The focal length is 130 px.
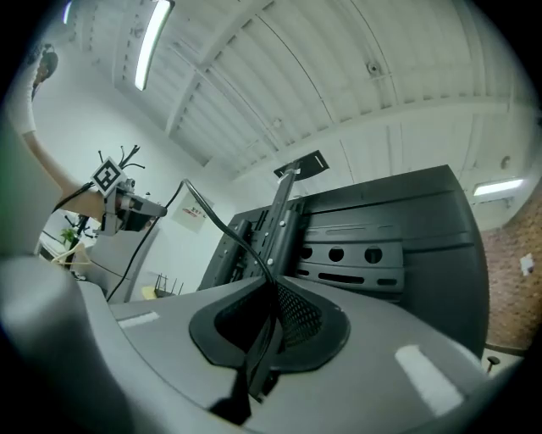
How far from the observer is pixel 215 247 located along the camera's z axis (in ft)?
6.579

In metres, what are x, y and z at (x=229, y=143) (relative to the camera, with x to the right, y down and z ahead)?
(-0.693, -1.128, 1.813)

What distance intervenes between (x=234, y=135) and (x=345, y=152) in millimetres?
1568

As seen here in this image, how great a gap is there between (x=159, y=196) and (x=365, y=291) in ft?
7.543

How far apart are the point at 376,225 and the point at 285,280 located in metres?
0.206

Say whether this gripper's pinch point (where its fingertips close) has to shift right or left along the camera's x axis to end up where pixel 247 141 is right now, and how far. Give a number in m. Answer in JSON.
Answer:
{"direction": "left", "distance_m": 0.361}

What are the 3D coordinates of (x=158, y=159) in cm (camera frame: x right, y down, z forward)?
(-180.7, -86.9, 152.3)

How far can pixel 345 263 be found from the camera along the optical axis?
0.193 meters

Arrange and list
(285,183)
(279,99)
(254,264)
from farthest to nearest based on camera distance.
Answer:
(279,99), (285,183), (254,264)

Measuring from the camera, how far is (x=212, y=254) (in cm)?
193.8

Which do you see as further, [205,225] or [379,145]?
[205,225]

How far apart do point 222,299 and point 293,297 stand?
0.047 m

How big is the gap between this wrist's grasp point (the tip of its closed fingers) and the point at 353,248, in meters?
0.177

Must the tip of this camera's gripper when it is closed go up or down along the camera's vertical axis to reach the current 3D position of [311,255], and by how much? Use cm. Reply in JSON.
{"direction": "down", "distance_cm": 3.2}

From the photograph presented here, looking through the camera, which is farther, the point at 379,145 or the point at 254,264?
the point at 379,145

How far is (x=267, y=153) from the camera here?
1.807m

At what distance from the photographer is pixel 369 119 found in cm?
86.9

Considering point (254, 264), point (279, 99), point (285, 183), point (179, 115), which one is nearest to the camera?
point (254, 264)

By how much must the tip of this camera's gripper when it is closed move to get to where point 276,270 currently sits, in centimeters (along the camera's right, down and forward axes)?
(1.5, 5.6, 12.6)

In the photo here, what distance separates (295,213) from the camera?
297mm

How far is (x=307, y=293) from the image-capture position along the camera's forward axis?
73 millimetres

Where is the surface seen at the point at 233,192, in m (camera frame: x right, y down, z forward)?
(-0.761, -0.420, 2.382)

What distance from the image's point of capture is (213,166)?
2121 mm

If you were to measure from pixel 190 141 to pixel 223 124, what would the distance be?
926mm

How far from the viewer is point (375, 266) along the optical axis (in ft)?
0.514

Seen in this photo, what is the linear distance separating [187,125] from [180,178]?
899mm

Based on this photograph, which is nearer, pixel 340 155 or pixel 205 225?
pixel 340 155
